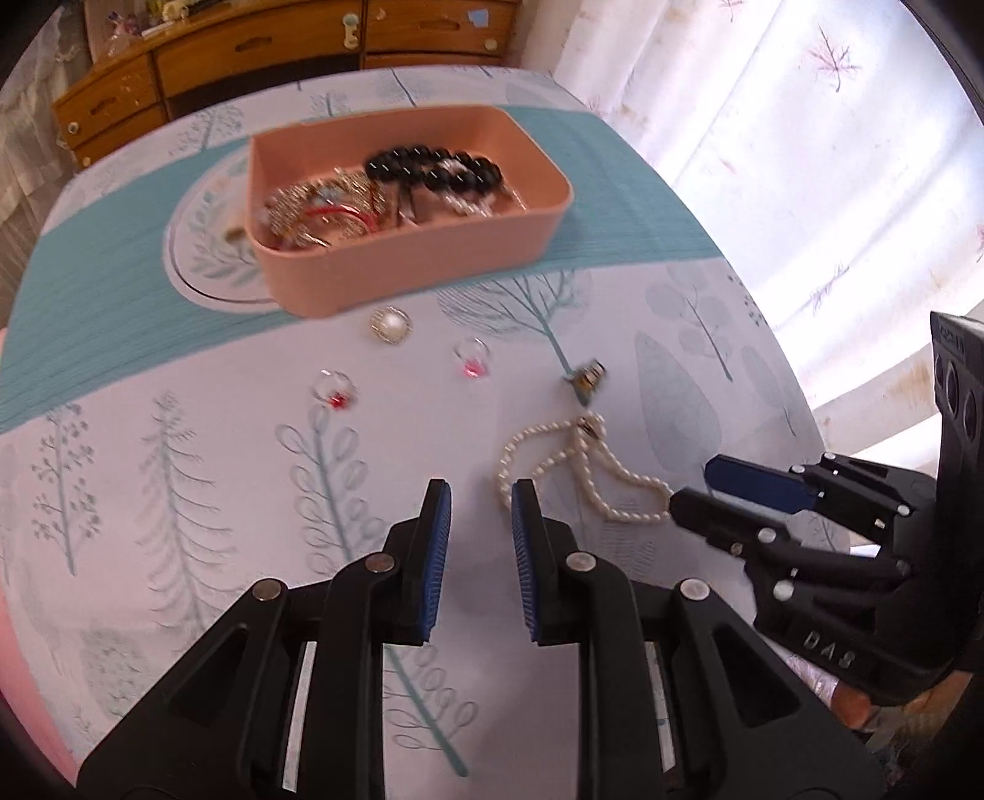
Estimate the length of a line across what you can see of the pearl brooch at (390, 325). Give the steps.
True size ≈ 2.1 cm
Edge pixels: (374, 313), (407, 337)
Apparent size = √((407 - 374)² + (337 - 313)²) = 41 px
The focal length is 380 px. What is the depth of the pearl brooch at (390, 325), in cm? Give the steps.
Distance from the camera = focal length · true size / apparent size = 380 · 2.1 / 41 = 19.5 cm
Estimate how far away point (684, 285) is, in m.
0.244
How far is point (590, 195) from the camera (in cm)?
26.3
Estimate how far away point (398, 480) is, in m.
0.158
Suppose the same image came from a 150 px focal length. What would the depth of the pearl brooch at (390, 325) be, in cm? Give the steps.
Distance from the camera = focal length · true size / apparent size = 150 · 2.1 / 41 = 7.7 cm
